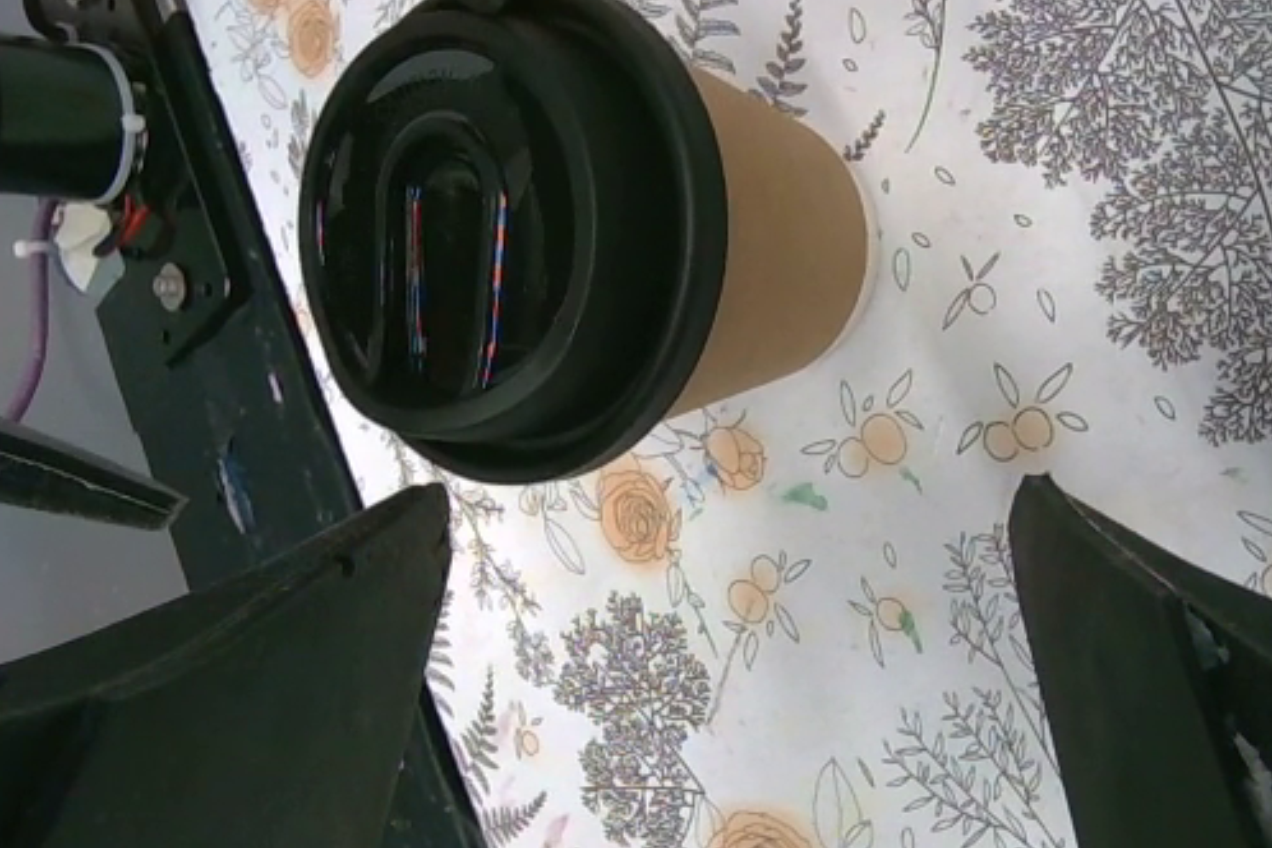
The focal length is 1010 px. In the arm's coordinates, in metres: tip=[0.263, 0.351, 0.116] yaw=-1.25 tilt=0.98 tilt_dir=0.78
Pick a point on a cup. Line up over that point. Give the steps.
Cup: pixel (570, 241)
Spot straight below the gripper: (969, 450)
Gap right in the image ~ -0.022 m
Gap up in the image ~ 0.040 m
Image right, in the arm's axes = (cos(yaw), sin(yaw)) = (cos(-1.25), sin(-1.25)) = (0.315, -0.949)
Image up, in the arm's axes = (-sin(yaw), cos(yaw)) = (0.949, 0.315)
Move = gap right * image right + gap up * image up = -0.022 * (0.315, -0.949) + 0.040 * (0.949, 0.315) = (0.031, 0.033) m
Goal = tip + move = (0.263, 0.351) + (0.031, 0.033) = (0.294, 0.384) m
Length of the move = sqrt(0.031**2 + 0.033**2) = 0.045 m
Lined up before the move (within 0.02 m)? 0.045 >= 0.02, so no
